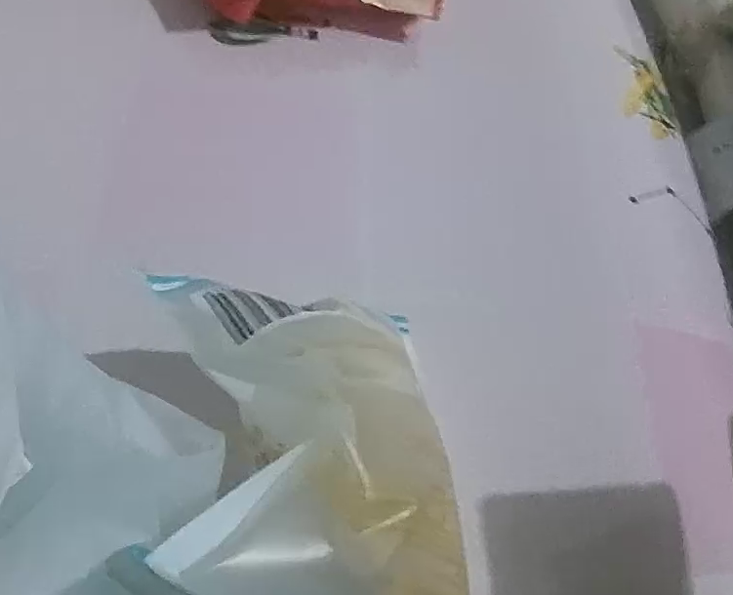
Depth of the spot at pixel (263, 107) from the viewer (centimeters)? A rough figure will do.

29

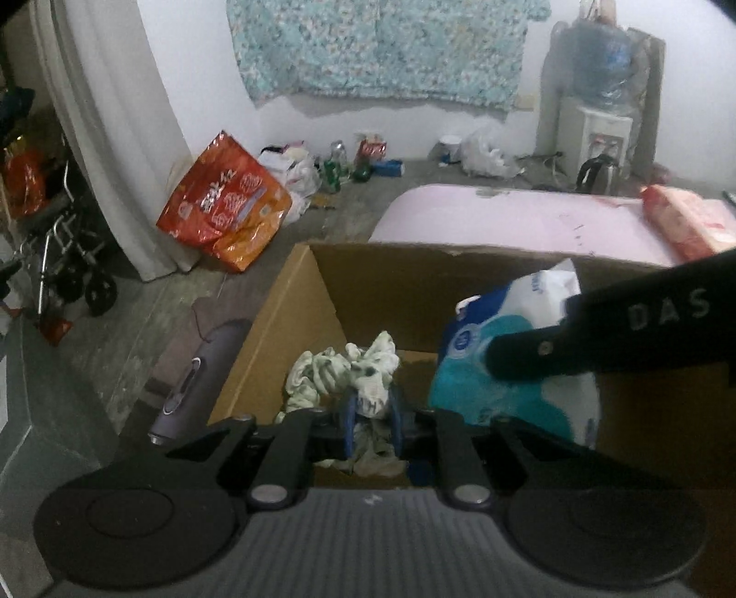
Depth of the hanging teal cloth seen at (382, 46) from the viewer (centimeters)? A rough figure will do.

113

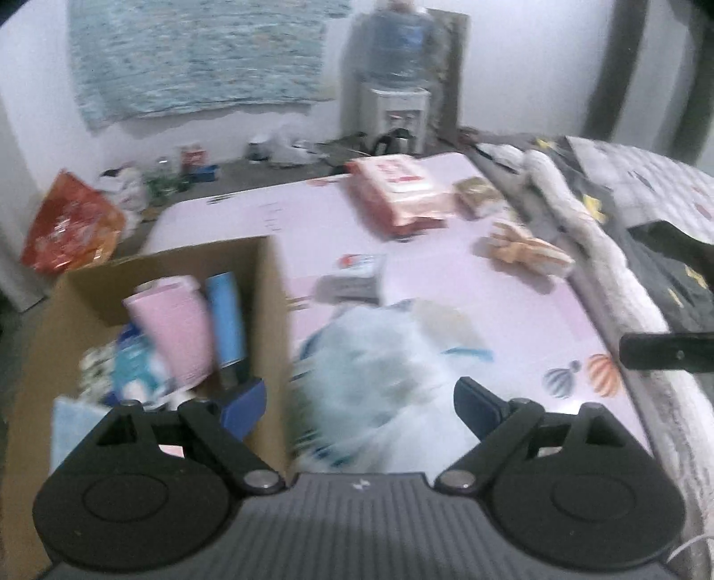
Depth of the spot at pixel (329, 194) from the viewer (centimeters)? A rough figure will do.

55

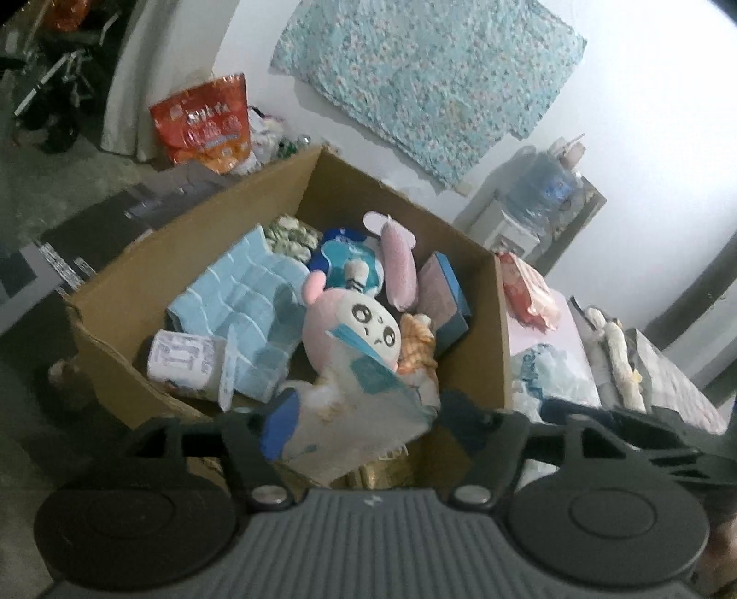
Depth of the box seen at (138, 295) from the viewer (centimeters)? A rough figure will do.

20

